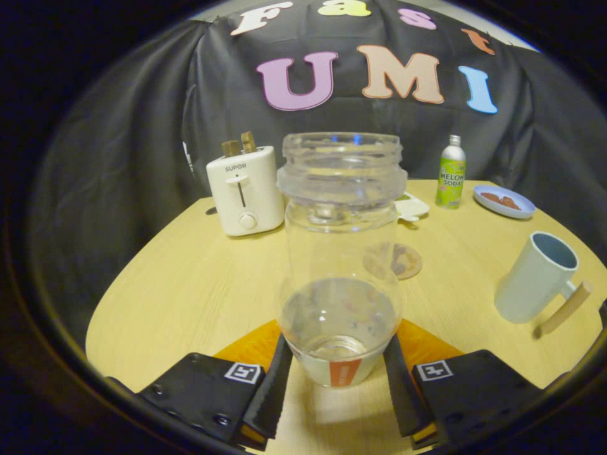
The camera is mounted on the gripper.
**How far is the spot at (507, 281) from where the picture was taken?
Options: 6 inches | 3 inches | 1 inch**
6 inches

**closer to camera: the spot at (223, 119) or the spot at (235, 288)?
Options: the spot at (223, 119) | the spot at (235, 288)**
the spot at (235, 288)

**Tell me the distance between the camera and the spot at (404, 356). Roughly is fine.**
3 inches

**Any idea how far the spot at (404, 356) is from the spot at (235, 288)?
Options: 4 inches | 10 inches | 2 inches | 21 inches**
10 inches

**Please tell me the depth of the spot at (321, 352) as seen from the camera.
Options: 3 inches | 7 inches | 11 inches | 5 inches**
3 inches

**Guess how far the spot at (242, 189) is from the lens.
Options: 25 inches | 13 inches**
13 inches

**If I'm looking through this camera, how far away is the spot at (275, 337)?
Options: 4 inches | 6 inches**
4 inches

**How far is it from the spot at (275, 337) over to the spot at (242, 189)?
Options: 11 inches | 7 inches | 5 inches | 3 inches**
11 inches

